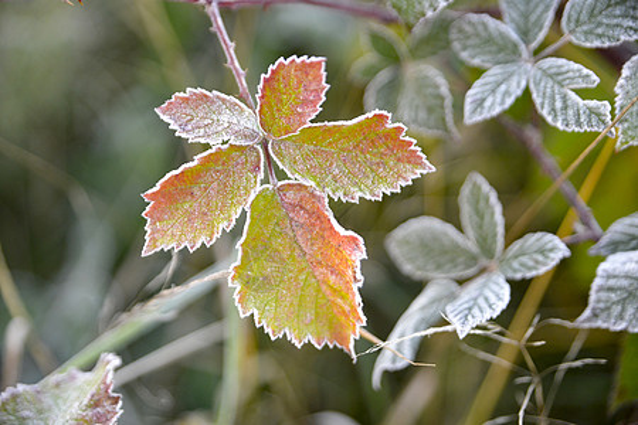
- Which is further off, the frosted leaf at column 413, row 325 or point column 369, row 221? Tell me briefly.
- Looks like point column 369, row 221.
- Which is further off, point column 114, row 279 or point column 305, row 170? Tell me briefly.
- Looks like point column 114, row 279.
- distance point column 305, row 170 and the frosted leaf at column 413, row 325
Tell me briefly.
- Looks like 2.8 inches.
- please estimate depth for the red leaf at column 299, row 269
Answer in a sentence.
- The red leaf at column 299, row 269 sits about 11.1 inches away.
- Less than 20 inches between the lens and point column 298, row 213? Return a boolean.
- True
